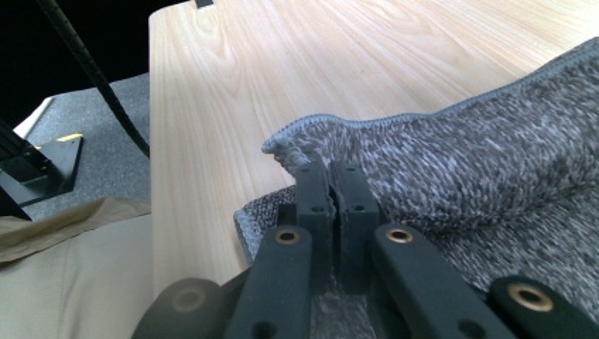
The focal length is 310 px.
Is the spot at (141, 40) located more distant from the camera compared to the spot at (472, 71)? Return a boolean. true
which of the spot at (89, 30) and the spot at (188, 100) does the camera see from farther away spot at (89, 30)
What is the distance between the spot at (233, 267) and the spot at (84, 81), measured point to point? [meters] 1.594
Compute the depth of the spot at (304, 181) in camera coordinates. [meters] 0.094
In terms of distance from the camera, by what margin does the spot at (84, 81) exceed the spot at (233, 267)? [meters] 1.212
